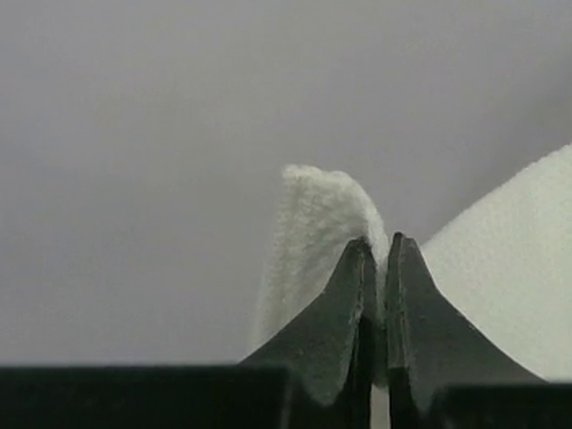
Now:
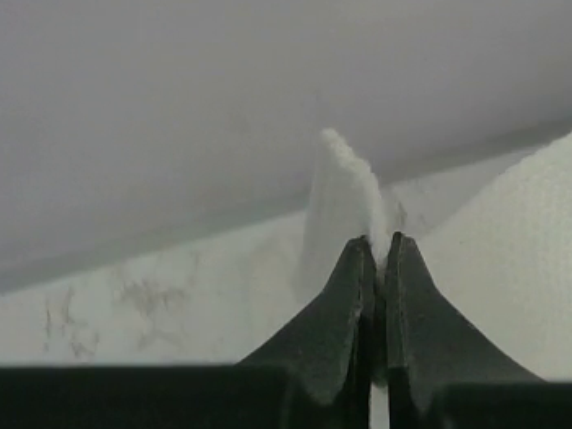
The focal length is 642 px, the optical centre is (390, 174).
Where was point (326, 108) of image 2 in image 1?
hidden
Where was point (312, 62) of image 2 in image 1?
hidden
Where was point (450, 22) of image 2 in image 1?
hidden
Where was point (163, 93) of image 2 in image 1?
hidden
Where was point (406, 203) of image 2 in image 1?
out of view
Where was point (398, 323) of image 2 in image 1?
on the gripper
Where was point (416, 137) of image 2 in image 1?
hidden
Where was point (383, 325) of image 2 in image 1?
on the gripper
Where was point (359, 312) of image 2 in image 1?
on the gripper
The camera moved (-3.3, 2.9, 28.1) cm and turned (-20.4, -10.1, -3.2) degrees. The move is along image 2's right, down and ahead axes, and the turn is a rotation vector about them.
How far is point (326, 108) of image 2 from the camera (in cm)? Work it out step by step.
Match in image 1: hidden, so can't triangulate
Depth: about 37.1 cm
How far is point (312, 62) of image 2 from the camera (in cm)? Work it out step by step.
Match in image 1: hidden, so can't triangulate
Depth: about 33.8 cm
